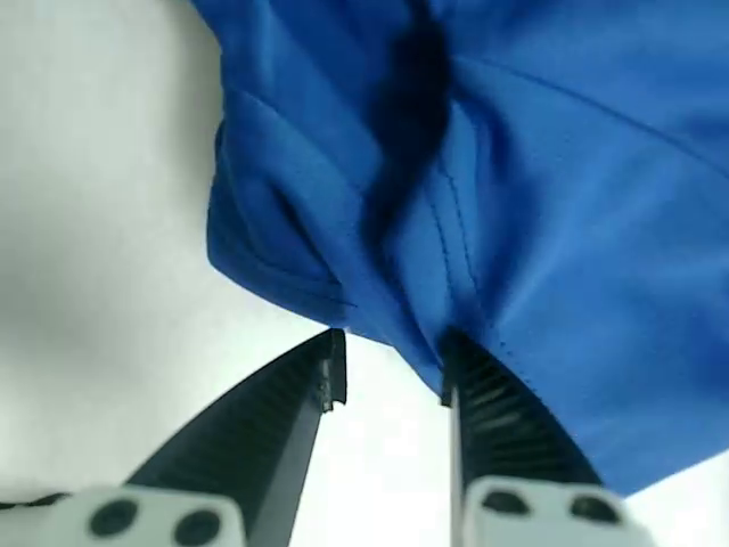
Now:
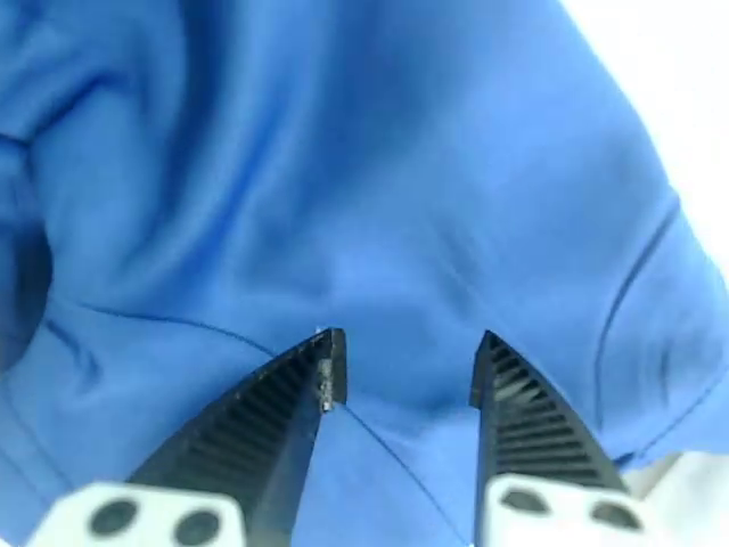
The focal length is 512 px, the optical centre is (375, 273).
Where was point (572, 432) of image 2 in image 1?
on the gripper
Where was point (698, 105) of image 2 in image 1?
out of view
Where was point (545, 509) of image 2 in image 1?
on the gripper
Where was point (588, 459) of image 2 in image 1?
on the gripper
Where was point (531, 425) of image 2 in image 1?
on the gripper
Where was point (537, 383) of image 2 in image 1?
on the gripper
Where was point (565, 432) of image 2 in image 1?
on the gripper
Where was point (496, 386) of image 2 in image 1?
on the gripper
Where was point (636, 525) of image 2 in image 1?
on the gripper
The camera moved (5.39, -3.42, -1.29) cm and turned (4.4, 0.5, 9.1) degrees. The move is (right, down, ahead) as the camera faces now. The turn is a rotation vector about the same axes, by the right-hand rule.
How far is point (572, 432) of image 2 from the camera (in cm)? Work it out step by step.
Match in image 1: it moves with the camera, so can't triangulate
Depth by eye: about 9.3 cm
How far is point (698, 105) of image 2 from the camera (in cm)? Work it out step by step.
Match in image 1: out of view, so can't triangulate
Depth by eye: about 13.5 cm
